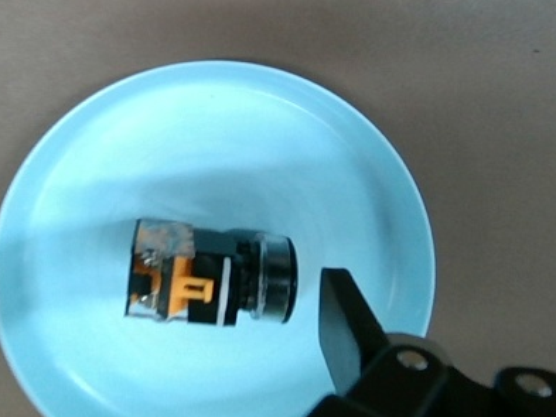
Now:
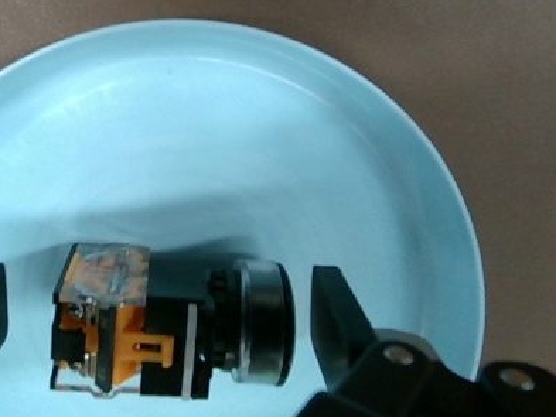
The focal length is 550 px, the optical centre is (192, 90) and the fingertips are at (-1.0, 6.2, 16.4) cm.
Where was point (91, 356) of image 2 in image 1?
[154, 293]
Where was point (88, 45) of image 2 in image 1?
[151, 77]
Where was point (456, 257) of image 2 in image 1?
[417, 240]
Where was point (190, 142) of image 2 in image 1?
[224, 147]
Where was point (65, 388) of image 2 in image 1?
[135, 315]
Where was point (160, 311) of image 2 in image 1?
[204, 262]
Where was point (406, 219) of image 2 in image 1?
[381, 210]
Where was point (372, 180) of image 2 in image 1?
[357, 181]
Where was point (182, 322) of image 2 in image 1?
[220, 270]
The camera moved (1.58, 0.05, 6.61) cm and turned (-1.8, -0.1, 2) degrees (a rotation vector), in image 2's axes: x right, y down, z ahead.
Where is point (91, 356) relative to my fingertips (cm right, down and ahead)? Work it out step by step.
Same point in image 1: (154, 293)
Lens distortion: small
Corrected for the turn = (154, 293) rotated by (1.8, 0.1, -2) degrees = (162, 275)
Disparity in y = 275 − 356 = -81 px
Pixels from centre = 275 − 90 = 185 px
Depth = (focal length × move down − pixels from centre × move ahead) / disparity = (550 × 0.05 − 185 × 6.61) / (-81) = (27.5 − 1222.85) / (-81) = -1195.35 / (-81) = 14.8 cm
Right of the camera = (x − centre x) × depth / focal length = (91 − 192) × 14.8 / 550 = -2.7 cm
Down from the camera = (y − centre y) × depth / focal length = (356 − 90) × 14.8 / 550 = 7.2 cm
From the fingertips = (right, down, depth) − fingertips = (-2.7, 7.2, 14.8) − (-1.0, 6.2, 16.4) = (-1.7, 1.0, -1.6) cm
Between the fingers? yes
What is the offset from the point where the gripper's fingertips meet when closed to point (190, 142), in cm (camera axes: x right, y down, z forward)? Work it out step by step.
Same point in image 1: (224, 147)
Lens distortion: small
Corrected for the turn = (224, 147) rotated by (1.8, 0.1, -2) degrees = (227, 128)
Disparity in x = 227 − 190 = 37 px
Pixels from centre = 227 − 192 = 35 px
Depth = (focal length × move right − pixels from centre × move ahead) / disparity = (550 × 1.58 − 35 × 6.61) / 37 = (869 − 231.35) / 37 = 637.65 / 37 = 17.2 cm
Right of the camera = (x − centre x) × depth / focal length = (190 − 192) × 17.2 / 550 = -0.1 cm
Down from the camera = (y − centre y) × depth / focal length = (142 − 90) × 17.2 / 550 = 1.6 cm
From the fingertips = (right, down, depth) − fingertips = (-0.1, 1.6, 17.2) − (-1.0, 6.2, 16.4) = (0.9, -4.6, 0.8) cm
Between the fingers? no
